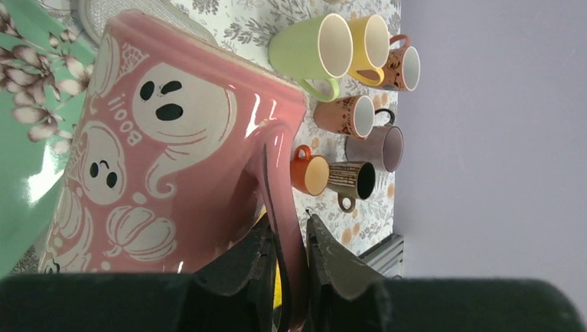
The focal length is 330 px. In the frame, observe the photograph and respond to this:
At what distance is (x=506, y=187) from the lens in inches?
29.79

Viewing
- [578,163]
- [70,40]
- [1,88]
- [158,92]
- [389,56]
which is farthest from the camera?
[578,163]

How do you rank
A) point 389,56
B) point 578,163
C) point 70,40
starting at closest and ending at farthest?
point 70,40
point 389,56
point 578,163

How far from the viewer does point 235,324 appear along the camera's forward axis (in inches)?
2.05

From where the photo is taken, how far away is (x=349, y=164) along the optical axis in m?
0.57

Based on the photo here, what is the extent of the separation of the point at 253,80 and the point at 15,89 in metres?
0.28

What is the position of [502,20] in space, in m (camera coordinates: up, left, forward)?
(0.318, -0.455, 0.714)

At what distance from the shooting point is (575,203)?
67.5cm

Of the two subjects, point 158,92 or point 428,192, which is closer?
point 158,92

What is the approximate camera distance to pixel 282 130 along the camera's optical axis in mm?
107

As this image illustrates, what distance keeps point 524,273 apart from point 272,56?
2.492ft

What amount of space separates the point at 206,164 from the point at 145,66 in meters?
0.03

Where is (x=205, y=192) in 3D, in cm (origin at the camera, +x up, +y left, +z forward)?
(-0.9, 2.8, 10.6)

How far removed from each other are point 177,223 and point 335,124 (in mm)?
464

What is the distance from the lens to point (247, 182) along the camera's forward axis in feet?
0.37

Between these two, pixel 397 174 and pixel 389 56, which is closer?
pixel 389 56

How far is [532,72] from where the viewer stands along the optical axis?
0.69 meters

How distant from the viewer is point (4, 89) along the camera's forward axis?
271mm

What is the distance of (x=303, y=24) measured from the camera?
1.453ft

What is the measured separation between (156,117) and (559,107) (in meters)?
0.83

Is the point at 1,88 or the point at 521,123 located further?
the point at 521,123

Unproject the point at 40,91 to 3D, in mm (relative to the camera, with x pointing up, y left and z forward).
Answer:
(65, 222, 288)

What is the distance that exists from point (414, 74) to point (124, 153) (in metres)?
0.64
